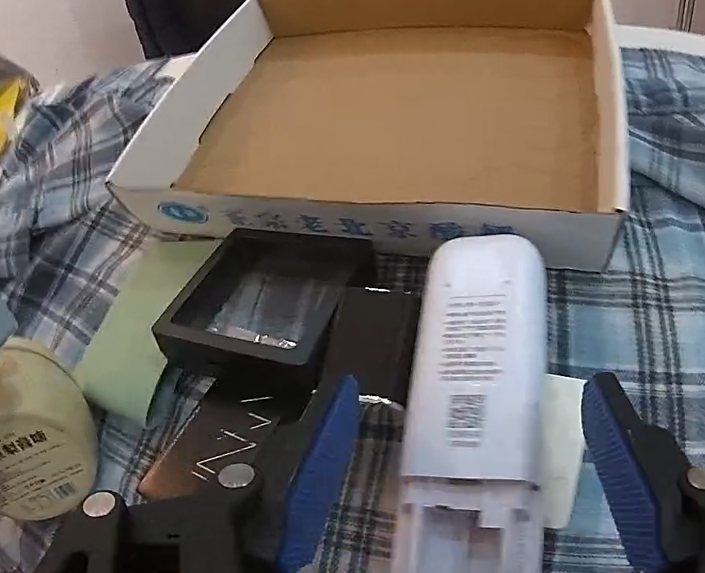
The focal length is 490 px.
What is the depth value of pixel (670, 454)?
Roughly 70 mm from the viewpoint.
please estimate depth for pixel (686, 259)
Approximately 169 mm.
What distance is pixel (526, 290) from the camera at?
The camera is 137 mm from pixel (526, 290).
